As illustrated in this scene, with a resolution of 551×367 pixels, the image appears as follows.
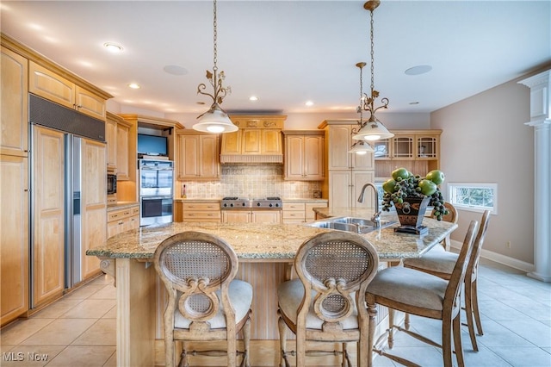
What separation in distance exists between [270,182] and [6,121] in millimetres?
3844

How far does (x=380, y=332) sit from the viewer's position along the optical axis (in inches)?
74.3

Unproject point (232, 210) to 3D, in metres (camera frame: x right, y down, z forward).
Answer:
(-0.82, 0.51, 4.68)

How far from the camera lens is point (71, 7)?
206 cm

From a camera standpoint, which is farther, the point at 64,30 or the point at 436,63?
the point at 436,63

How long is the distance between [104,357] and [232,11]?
9.49 ft

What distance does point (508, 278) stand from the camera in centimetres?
314

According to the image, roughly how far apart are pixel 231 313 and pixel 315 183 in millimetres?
4271

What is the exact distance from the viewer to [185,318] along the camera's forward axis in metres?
1.17

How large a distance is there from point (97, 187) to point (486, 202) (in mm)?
5751

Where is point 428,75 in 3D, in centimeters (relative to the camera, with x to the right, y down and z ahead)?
(210, -149, 339)

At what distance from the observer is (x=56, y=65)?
245 centimetres

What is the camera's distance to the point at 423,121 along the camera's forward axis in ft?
17.4

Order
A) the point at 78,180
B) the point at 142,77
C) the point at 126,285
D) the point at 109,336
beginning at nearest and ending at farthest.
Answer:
1. the point at 126,285
2. the point at 109,336
3. the point at 78,180
4. the point at 142,77

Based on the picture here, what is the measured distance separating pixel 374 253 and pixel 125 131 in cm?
460

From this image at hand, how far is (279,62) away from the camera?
2994mm

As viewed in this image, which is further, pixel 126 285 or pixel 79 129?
pixel 79 129

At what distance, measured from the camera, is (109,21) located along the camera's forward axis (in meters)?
2.23

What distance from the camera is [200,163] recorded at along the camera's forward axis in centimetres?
498

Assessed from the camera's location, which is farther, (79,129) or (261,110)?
(261,110)

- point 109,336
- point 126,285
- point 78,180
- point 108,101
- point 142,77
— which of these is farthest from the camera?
point 108,101

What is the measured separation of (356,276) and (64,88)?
3.36 m

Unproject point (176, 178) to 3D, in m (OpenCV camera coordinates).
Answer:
(-2.01, -0.10, 4.98)
